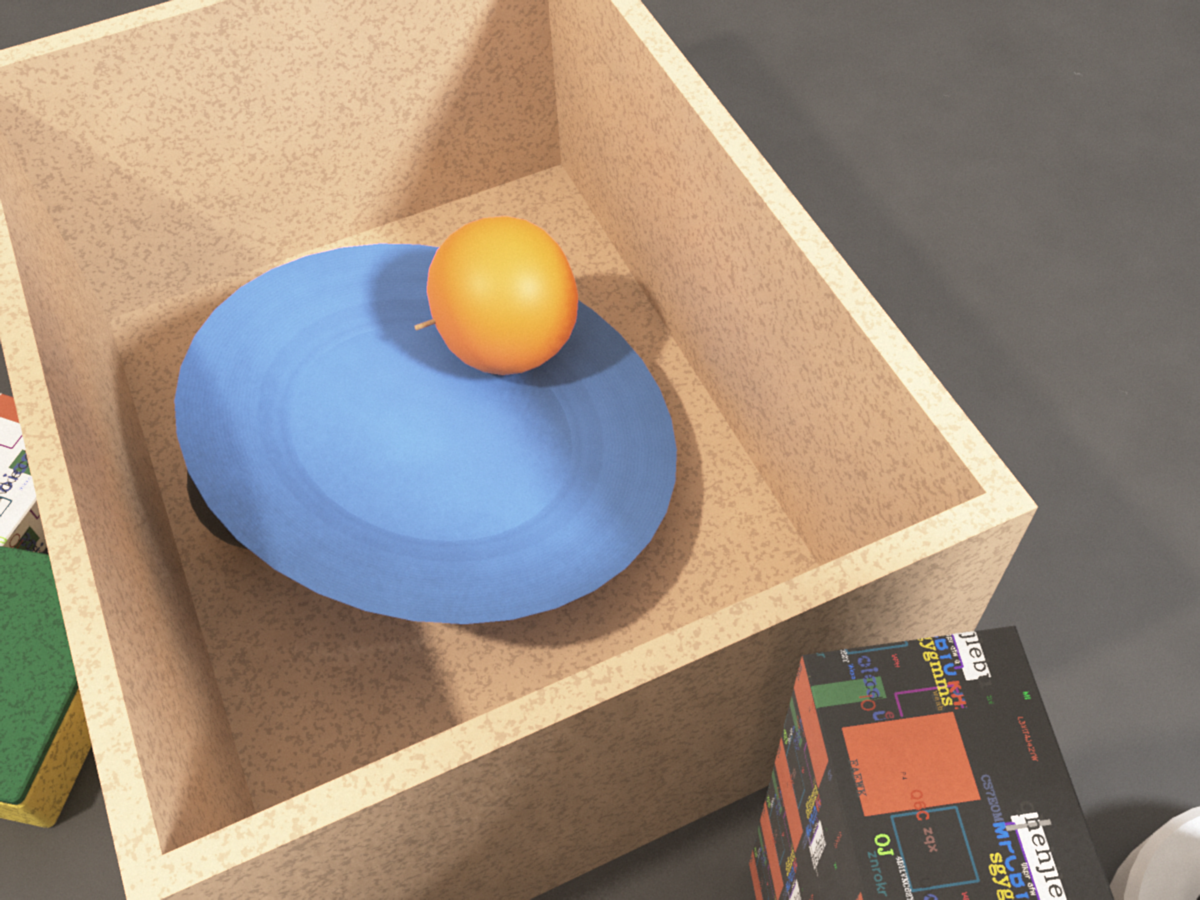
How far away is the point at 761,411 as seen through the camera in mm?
567

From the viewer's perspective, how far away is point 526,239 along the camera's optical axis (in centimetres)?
55.7

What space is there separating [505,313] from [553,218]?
0.570ft

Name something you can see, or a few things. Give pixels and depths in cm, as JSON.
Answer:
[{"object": "plate", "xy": [418, 445], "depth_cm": 56.1}]

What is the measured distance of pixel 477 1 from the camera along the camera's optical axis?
2.027 feet

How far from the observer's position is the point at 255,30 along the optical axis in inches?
22.73

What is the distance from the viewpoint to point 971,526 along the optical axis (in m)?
0.39

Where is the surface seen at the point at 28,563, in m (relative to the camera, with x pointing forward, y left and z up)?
(0.547, 0.260, -0.052)

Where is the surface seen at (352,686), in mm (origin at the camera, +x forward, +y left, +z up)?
(545, 112, -107)

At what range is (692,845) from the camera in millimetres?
504

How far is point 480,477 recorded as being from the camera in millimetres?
558

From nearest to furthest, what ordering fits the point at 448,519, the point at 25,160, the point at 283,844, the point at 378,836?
the point at 283,844, the point at 378,836, the point at 448,519, the point at 25,160

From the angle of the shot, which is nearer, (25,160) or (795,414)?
(795,414)

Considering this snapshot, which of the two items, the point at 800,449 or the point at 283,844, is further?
the point at 800,449

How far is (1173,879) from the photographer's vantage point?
0.46 m

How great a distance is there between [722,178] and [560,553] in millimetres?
176

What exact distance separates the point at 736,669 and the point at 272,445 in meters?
0.25

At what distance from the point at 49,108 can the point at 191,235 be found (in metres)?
0.11
